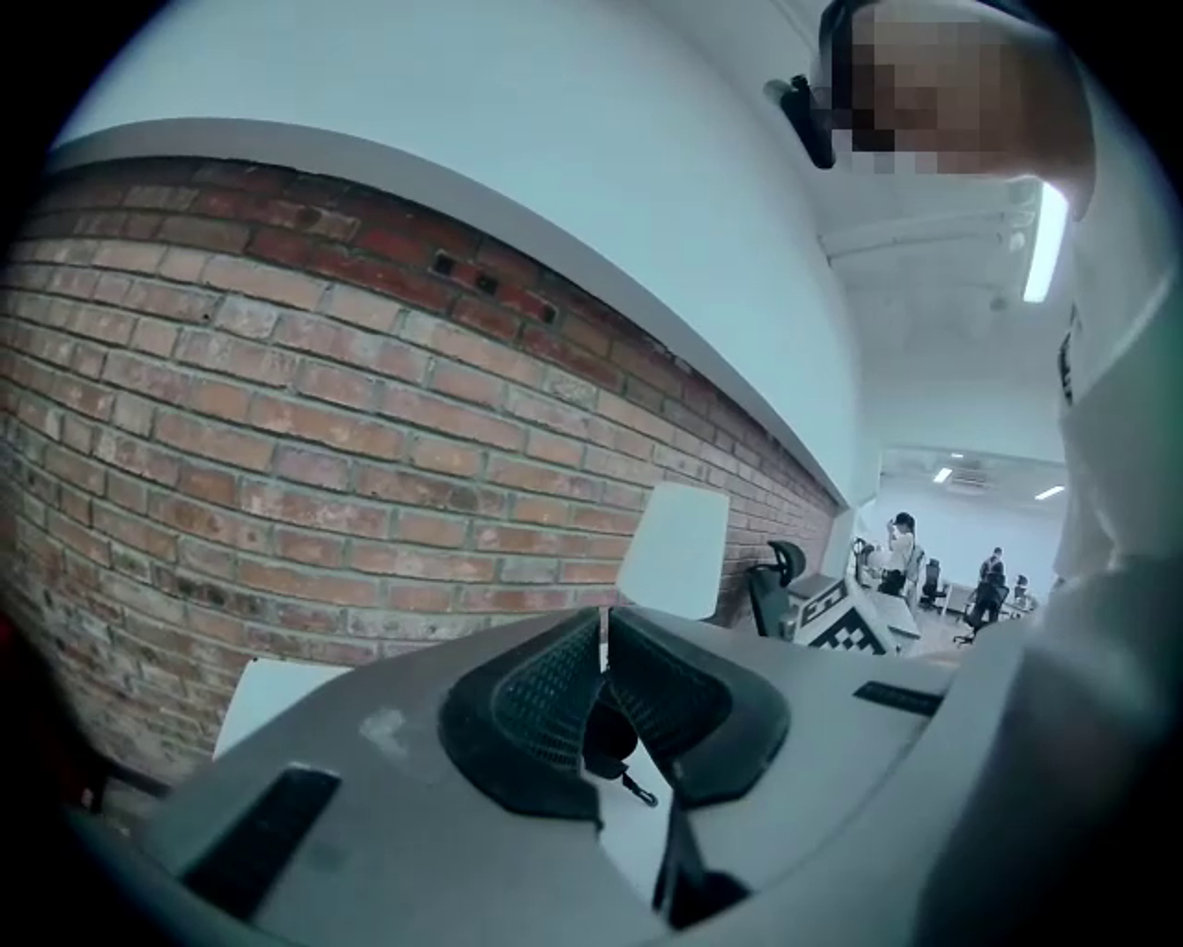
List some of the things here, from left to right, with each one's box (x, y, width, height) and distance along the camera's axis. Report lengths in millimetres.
1. white chair: [617, 483, 113, 137]; 358 mm
2. black office chair: [745, 540, 61, 98]; 878 mm

